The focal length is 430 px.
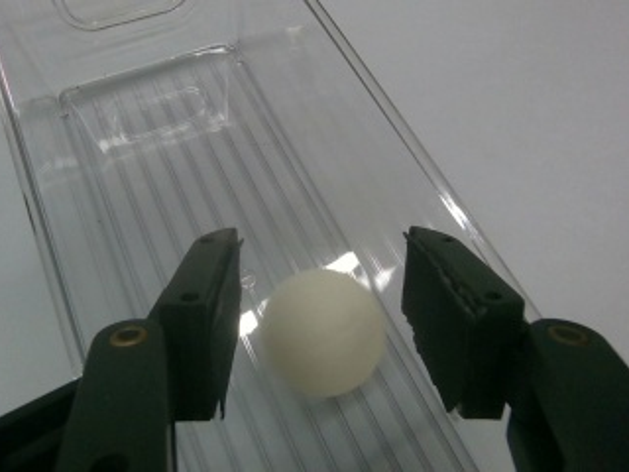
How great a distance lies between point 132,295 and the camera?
0.16m

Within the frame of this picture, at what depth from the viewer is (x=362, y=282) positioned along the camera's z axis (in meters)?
0.18

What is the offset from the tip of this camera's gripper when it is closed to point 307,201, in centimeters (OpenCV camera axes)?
(-0.4, -2.3, 7.7)

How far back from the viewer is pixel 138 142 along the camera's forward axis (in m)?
0.19

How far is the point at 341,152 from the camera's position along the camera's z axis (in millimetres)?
204

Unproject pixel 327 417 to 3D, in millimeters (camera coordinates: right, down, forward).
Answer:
(4, 67, 157)

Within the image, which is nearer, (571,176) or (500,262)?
(500,262)

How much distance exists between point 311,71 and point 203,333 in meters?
0.18

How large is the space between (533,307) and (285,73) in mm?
159

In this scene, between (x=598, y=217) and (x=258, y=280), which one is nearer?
(x=258, y=280)

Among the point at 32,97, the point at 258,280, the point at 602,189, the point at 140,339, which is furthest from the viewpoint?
the point at 602,189

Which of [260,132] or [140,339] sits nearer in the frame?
[140,339]

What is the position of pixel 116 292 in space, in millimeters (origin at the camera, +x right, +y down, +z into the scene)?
(-79, 22, 164)

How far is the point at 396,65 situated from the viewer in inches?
9.07

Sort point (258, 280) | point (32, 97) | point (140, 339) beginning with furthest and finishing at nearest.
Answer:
point (32, 97)
point (258, 280)
point (140, 339)

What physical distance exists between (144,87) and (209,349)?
0.17m

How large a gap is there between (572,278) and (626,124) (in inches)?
3.90

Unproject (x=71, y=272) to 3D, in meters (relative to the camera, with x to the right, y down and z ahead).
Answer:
(-0.098, 0.015, 0.164)

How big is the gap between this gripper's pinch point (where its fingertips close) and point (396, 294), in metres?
0.07

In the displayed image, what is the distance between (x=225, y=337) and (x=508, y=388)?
0.168 ft

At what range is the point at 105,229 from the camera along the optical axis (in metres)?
0.17

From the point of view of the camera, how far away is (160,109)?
200 millimetres

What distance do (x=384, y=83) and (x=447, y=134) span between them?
0.04 m

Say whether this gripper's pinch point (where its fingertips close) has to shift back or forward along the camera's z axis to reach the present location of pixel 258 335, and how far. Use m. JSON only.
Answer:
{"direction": "forward", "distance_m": 0.050}

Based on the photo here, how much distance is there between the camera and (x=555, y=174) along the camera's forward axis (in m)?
0.21

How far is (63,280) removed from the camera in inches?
6.39

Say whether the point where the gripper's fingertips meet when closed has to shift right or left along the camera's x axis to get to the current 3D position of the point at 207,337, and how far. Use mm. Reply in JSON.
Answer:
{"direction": "left", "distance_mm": 19}
